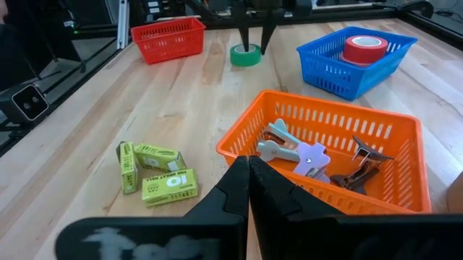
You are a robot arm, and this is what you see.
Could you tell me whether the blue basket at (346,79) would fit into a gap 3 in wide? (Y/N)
N

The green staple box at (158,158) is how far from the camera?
9.7 in

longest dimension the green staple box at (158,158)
2.1 in

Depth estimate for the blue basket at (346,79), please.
12.9 in

